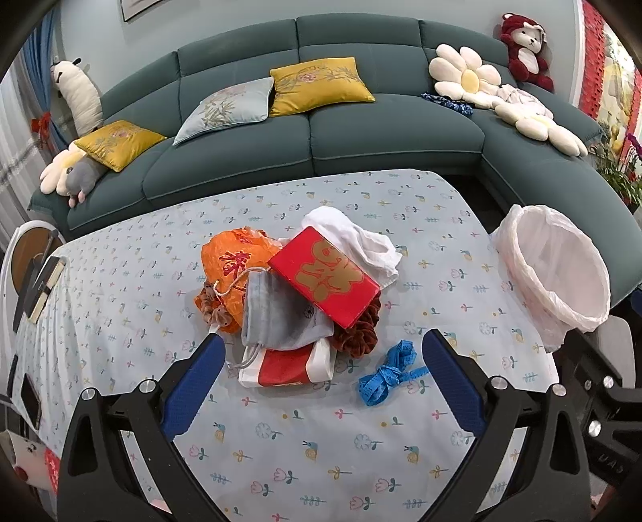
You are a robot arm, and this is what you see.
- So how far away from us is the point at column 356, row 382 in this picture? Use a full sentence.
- The distance from the camera to the point at column 356, row 382 is 0.231 m.
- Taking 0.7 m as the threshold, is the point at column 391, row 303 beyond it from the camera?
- Nope
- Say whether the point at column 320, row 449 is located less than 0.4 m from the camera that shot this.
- Yep
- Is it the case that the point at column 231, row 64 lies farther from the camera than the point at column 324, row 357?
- Yep
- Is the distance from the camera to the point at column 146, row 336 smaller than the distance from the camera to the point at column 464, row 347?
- Nope
